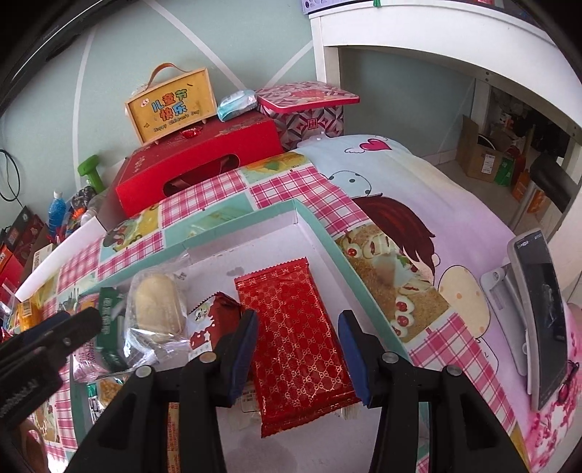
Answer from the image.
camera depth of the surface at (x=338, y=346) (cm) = 12
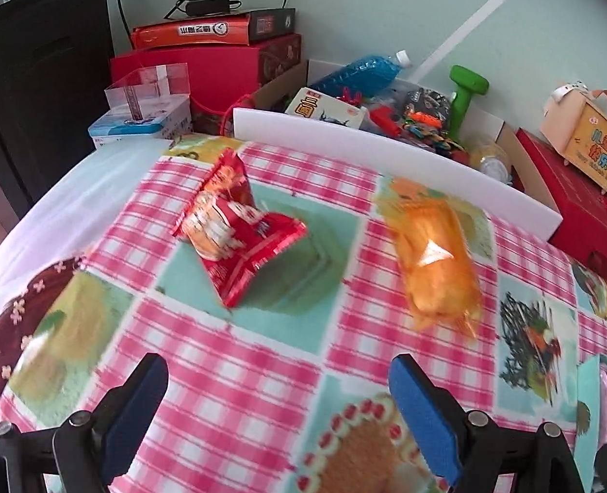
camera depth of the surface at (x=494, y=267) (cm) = 22
